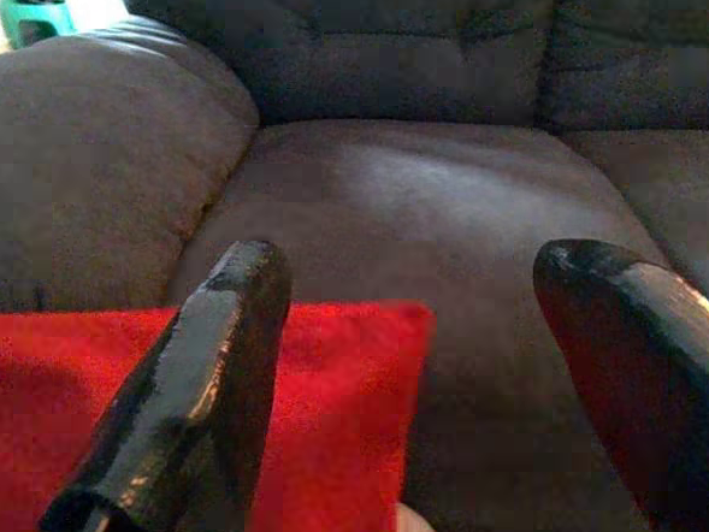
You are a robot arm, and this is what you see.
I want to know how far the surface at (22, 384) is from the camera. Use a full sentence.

The depth at the surface at (22, 384) is 26.0 cm.

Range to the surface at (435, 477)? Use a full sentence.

The z-distance from the camera to the surface at (435, 477) is 40.7 cm.

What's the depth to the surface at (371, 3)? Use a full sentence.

As far as I can tell, the surface at (371, 3) is 68.0 cm from the camera.

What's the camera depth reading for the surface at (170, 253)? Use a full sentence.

The camera sees the surface at (170, 253) at a depth of 40.9 cm.

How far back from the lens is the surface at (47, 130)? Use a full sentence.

The estimated depth of the surface at (47, 130) from the camera is 36.7 cm.

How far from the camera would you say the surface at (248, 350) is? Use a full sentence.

In camera coordinates, the surface at (248, 350) has a depth of 6.9 cm.

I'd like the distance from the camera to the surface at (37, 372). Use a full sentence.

The z-distance from the camera to the surface at (37, 372) is 26.4 cm.

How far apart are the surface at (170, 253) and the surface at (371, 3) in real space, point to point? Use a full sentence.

Taking depth into account, the surface at (170, 253) and the surface at (371, 3) are 48.7 cm apart.

